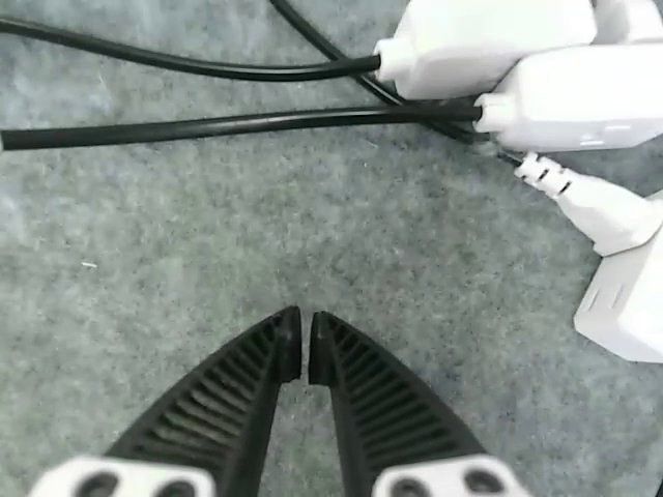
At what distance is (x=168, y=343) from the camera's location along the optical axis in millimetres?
136

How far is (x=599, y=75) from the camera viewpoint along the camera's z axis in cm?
12.0

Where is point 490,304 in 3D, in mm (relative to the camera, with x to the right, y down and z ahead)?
(50, 19, 143)

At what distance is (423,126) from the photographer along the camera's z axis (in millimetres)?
146

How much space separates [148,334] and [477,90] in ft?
0.383

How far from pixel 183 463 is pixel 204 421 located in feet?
0.034

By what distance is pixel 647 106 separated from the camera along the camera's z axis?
12.0 centimetres

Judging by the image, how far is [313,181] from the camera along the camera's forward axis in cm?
14.3

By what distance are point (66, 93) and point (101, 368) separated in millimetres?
81

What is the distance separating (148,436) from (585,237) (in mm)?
133

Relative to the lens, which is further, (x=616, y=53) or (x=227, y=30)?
(x=227, y=30)

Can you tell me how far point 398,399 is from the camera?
0.095 m

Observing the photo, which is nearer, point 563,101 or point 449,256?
point 563,101

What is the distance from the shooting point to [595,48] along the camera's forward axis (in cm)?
12.1

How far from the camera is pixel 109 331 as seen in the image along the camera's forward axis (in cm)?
13.5

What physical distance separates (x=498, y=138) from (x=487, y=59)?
0.074ft

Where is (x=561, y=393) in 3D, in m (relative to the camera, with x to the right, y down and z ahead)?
(0.070, 0.045, 0.141)

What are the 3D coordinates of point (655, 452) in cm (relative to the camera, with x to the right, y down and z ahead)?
(9.9, 6.3, 14.1)

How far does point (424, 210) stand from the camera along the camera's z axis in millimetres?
144

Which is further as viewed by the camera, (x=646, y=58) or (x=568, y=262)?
(x=568, y=262)

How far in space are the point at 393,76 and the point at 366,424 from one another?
89 mm
